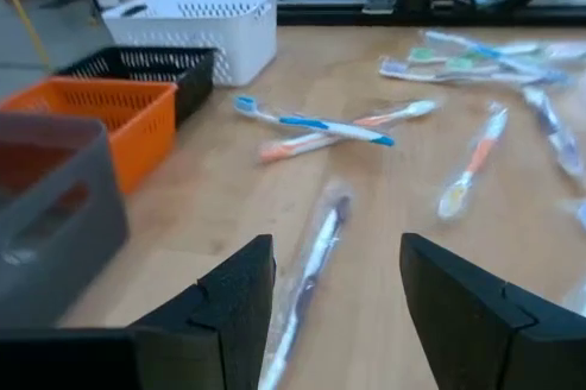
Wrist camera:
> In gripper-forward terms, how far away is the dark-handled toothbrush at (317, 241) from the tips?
about 0.131 metres
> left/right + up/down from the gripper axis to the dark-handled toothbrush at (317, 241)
0.002 metres to the right, 0.072 metres down
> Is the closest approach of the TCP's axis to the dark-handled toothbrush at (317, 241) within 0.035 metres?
no
